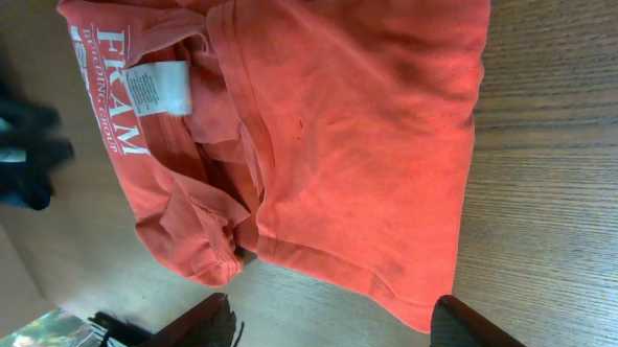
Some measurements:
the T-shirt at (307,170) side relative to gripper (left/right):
left
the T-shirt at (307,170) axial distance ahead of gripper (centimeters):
12.9
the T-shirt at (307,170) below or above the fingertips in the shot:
above
